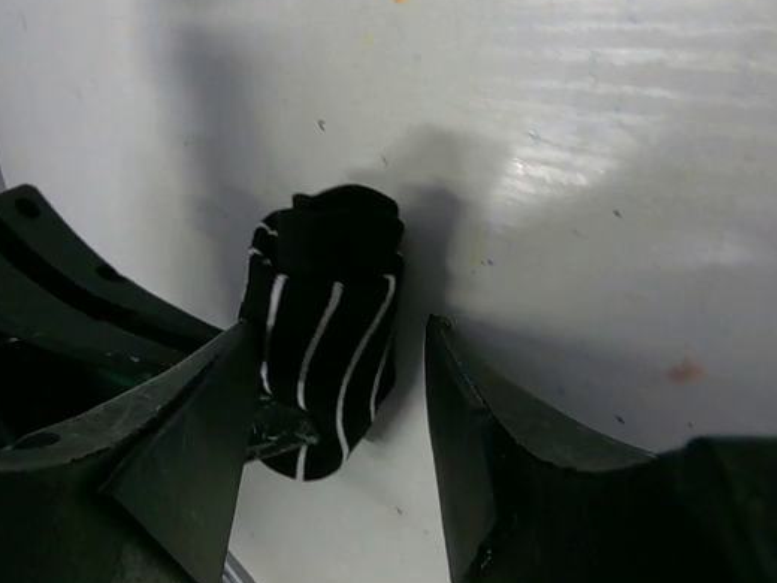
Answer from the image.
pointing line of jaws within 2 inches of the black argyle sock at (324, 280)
Yes.
